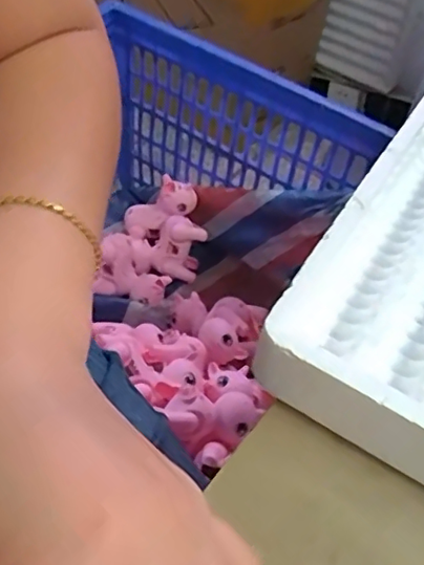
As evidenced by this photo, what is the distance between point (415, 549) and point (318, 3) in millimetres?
1387

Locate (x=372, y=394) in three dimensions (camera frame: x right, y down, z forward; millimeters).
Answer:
(61, 43, 230)

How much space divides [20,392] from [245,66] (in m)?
0.927

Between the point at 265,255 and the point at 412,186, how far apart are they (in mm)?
832

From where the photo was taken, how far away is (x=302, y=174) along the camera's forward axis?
1.044 m

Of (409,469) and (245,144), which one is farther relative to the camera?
(245,144)

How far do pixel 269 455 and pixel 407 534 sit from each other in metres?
0.063

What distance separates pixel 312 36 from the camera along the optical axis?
146.3 cm

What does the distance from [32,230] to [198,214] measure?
41.66 inches

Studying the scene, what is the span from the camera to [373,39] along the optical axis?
5.104 ft

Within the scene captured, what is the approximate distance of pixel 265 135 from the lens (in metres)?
1.051

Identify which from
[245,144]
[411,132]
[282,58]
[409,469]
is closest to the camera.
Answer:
[409,469]

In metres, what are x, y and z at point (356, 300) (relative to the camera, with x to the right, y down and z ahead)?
(0.071, 0.009, 0.297)

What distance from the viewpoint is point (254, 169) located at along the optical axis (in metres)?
1.110

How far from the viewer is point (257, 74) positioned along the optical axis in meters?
0.993

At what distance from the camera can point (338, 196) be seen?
1.015 m

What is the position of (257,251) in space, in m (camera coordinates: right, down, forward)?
(0.091, -0.061, 1.195)

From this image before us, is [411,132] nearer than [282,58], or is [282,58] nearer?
[411,132]

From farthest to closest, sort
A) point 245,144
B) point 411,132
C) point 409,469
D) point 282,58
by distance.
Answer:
point 282,58
point 245,144
point 411,132
point 409,469

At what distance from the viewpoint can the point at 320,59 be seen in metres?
1.736

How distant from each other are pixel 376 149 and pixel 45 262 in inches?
32.46

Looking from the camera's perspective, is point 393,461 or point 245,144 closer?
point 393,461

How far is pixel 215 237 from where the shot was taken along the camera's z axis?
1264mm
